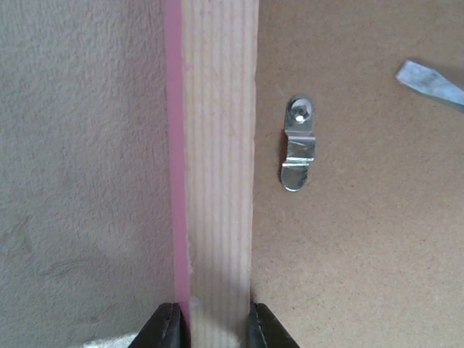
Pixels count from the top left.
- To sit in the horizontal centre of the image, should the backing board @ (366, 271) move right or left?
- Left.
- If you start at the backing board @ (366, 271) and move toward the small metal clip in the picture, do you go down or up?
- Up.
